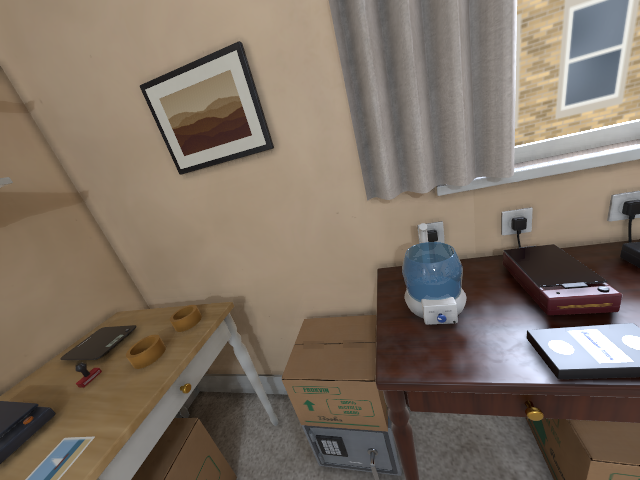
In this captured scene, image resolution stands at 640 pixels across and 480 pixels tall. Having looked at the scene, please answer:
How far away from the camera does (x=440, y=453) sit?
3.359 ft

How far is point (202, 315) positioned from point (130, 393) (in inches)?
12.93

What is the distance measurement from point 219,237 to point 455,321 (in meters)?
0.942

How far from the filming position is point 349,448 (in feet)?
3.243

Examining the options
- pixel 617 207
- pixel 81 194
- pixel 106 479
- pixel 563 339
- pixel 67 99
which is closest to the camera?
pixel 563 339

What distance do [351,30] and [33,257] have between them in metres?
1.406

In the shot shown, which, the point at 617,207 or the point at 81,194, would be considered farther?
the point at 81,194

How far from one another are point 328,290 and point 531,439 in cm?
98.7

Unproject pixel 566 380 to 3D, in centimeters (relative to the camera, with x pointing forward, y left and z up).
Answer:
(46.5, -45.8, -26.1)

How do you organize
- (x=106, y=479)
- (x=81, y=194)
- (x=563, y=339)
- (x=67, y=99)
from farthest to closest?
1. (x=81, y=194)
2. (x=67, y=99)
3. (x=106, y=479)
4. (x=563, y=339)

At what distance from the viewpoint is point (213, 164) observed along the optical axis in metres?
0.947

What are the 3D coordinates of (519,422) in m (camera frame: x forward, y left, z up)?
(1.051, -0.837, -0.766)

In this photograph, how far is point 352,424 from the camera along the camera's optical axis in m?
0.900

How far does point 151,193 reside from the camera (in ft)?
3.556

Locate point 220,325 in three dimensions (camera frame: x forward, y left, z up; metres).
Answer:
(0.995, 0.395, -0.339)

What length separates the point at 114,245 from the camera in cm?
126.3

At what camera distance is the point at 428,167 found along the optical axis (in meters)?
0.717

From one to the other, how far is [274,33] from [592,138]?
3.219 feet

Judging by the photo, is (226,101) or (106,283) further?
(106,283)

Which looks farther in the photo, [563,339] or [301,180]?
[301,180]

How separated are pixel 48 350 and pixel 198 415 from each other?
33.15 inches

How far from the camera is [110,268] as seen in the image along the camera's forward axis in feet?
4.100

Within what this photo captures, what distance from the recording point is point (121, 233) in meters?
1.219
